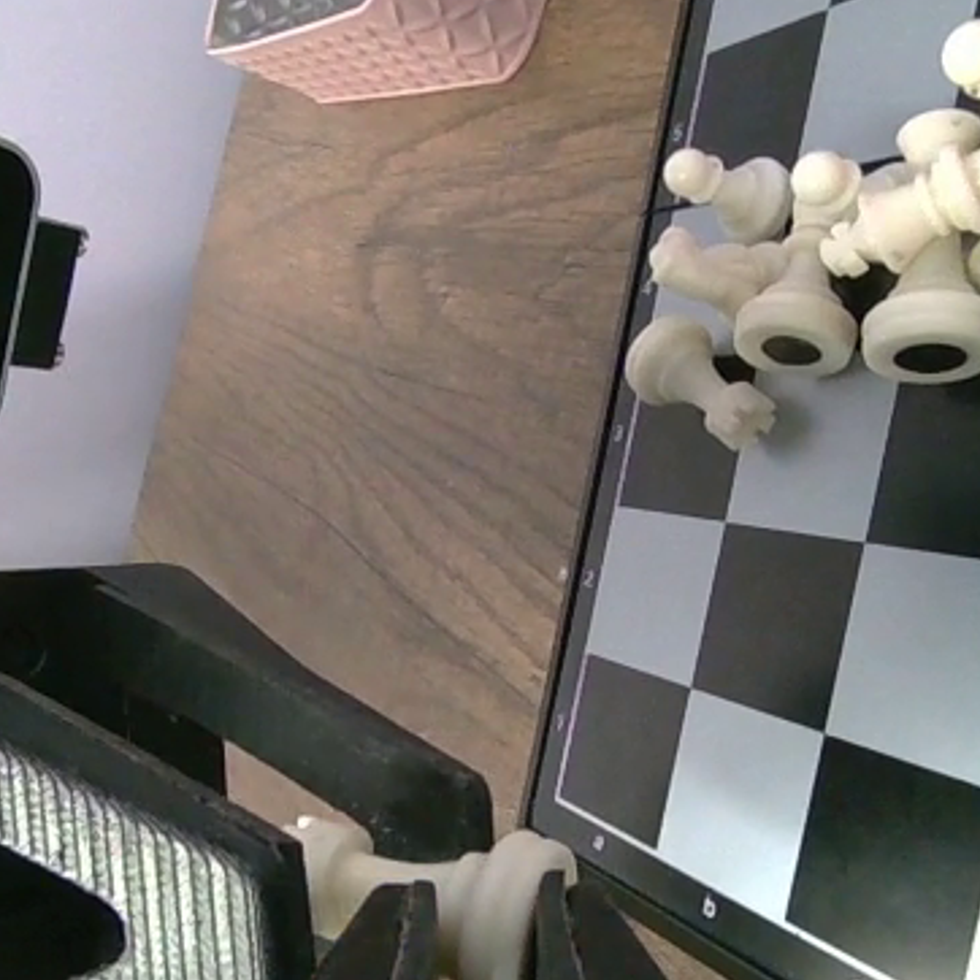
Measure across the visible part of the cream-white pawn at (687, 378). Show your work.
True span ≈ 2.9 cm
Edge pixels: (641, 332), (750, 442)
Apparent span = sqrt((750 - 641)^2 + (442 - 332)^2) = 155 px
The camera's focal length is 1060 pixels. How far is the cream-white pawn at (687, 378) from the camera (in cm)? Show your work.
Depth = focal length * true span / apparent span = 1060 * 2.9 / 155 = 19.8 cm
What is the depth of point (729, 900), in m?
0.18
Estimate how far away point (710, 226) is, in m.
0.21
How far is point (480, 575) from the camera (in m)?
0.29
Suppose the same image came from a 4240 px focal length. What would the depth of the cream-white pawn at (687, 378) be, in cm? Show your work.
Depth = focal length * true span / apparent span = 4240 * 2.9 / 155 = 79.3 cm
